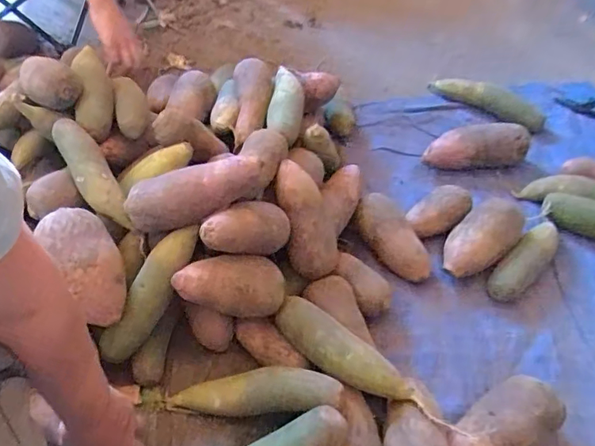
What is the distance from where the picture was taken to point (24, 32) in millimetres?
963

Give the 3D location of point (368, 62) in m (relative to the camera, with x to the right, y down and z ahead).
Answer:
(0.154, -0.371, 1.196)

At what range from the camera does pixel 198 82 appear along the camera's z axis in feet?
2.728

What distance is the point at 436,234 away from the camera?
0.856 m

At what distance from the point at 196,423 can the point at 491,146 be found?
663 millimetres

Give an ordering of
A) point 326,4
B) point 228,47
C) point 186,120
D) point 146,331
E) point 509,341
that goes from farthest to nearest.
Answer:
point 326,4 → point 228,47 → point 509,341 → point 186,120 → point 146,331

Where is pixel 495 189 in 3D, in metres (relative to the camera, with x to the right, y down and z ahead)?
(0.336, -0.058, 0.948)

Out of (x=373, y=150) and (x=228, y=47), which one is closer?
(x=373, y=150)

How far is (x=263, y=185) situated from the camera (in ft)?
2.266

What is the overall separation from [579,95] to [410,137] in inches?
14.41

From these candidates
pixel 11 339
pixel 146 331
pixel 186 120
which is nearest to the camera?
pixel 11 339

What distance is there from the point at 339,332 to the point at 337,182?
10.64 inches

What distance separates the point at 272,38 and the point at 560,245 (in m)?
0.723

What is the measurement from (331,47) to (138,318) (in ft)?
2.800

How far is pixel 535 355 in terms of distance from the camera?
0.755 m

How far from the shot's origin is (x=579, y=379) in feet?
2.404

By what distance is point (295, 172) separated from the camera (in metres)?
0.698

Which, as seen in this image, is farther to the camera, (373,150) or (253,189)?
(373,150)

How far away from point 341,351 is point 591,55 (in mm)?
954

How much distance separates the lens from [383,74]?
1.151 m

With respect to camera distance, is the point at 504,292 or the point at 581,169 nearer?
the point at 504,292

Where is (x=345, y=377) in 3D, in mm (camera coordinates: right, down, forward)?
(54, 188, 631)

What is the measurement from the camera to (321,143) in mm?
799
